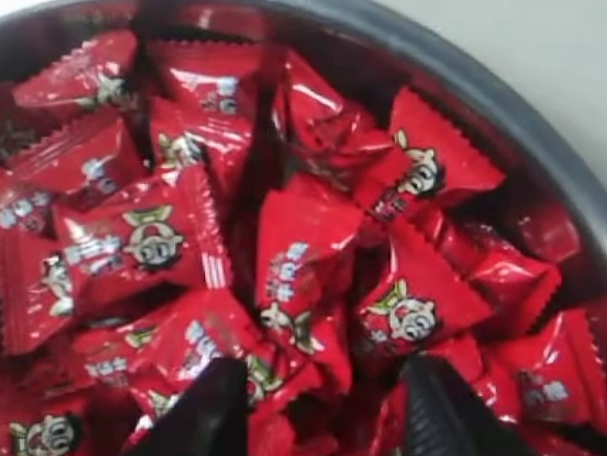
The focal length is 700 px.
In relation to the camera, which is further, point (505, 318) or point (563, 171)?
point (505, 318)

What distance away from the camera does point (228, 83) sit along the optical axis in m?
0.171

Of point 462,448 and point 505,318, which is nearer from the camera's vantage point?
point 462,448

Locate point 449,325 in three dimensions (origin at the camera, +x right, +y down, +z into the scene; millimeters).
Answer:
(34, 23, 161)

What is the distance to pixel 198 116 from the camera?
0.169 metres

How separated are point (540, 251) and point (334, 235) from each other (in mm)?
50

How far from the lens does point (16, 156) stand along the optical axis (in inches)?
6.75

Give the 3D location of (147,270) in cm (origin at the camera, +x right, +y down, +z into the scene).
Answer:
(-3.5, 1.0, 16.1)

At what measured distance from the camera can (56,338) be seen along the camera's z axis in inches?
7.22

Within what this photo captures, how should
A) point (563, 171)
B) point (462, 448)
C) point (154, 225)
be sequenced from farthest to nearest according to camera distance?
point (154, 225), point (563, 171), point (462, 448)

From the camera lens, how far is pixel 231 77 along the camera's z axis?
0.171m

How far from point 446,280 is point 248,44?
73mm

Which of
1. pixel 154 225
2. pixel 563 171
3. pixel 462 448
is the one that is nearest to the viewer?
pixel 462 448

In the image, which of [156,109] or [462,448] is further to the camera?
[156,109]

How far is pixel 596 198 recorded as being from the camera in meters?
0.141

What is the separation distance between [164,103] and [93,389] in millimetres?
73

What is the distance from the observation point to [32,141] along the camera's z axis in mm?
187

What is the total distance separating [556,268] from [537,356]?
0.84 inches

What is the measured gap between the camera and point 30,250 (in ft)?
0.575

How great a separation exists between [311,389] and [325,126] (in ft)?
0.203

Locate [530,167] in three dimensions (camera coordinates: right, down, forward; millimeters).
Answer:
(47, -13, 144)

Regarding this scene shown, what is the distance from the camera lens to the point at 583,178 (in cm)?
14.1
